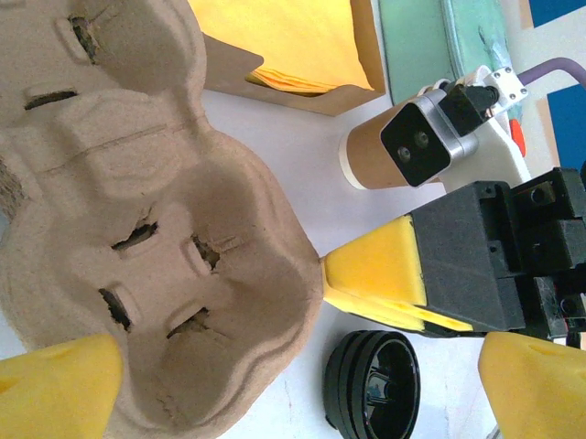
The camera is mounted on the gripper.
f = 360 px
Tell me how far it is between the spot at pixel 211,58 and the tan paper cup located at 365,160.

about 173 mm

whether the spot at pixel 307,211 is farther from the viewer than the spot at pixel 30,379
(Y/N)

Y

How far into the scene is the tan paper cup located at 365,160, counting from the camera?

about 332 mm

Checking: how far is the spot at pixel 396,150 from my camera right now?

about 214 mm

